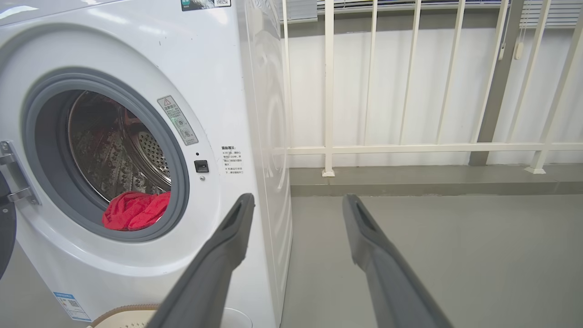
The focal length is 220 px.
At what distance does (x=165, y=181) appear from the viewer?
2.710 feet

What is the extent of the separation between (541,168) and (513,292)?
1015mm

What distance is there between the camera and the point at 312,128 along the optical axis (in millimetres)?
1351

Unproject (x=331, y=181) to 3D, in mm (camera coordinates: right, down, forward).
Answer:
(237, -4, 1294)

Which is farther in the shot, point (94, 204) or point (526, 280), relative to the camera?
point (526, 280)

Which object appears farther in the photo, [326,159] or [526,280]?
[326,159]

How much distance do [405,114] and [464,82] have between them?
419 mm

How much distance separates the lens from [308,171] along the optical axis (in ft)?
4.73

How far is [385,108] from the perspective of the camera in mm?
1287

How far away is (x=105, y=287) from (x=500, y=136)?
75.76 inches

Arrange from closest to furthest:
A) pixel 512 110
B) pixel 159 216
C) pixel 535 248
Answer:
pixel 159 216 < pixel 535 248 < pixel 512 110

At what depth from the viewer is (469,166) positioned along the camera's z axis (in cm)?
137.0

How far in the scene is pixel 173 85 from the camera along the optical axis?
0.34 m

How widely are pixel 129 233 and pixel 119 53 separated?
13.61 inches

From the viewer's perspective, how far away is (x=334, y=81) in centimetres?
126.8

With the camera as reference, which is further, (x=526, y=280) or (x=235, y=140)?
(x=526, y=280)

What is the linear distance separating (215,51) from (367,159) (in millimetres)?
1289

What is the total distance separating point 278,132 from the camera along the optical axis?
0.59 meters

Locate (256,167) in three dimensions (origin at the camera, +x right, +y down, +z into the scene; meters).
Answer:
(-0.058, -0.023, 0.372)

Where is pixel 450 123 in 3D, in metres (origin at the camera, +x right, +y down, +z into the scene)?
(0.941, -0.344, 1.293)

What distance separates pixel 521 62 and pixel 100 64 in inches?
70.22

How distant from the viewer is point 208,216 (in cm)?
42.9

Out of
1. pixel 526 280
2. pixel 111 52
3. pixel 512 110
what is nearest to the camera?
pixel 111 52
